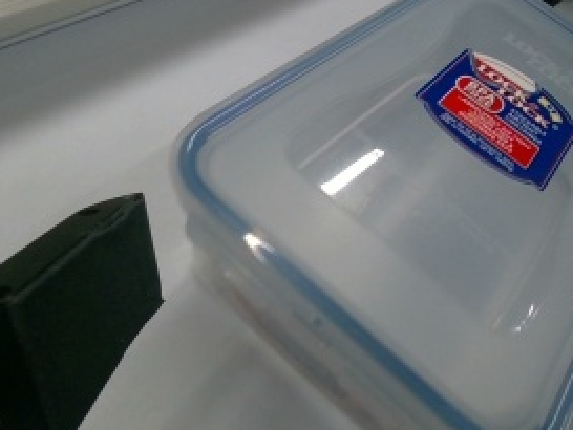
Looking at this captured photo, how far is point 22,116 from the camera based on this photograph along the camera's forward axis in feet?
0.667

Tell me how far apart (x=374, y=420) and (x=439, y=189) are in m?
0.088

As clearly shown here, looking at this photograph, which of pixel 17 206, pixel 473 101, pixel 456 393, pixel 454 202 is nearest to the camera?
pixel 456 393

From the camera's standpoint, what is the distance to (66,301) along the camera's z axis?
0.070m

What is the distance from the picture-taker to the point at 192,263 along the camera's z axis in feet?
0.594

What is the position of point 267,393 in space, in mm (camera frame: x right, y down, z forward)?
(-6, 63, 160)

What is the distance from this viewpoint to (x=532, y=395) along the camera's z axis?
0.102 meters

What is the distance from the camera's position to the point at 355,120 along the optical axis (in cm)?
13.9

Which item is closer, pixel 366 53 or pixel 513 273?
pixel 513 273

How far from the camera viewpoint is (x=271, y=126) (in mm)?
132

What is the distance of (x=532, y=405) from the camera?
0.331 feet

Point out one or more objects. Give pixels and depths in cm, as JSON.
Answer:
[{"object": "red-and-blue label", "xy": [511, 103], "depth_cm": 15.5}]

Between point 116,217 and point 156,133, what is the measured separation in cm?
13.5

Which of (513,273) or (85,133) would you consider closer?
(513,273)

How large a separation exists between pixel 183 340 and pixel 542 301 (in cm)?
11.8

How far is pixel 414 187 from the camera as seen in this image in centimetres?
12.8

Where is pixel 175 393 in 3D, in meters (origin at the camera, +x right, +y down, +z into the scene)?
(-0.036, 0.060, 0.155)

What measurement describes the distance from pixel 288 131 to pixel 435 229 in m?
0.050
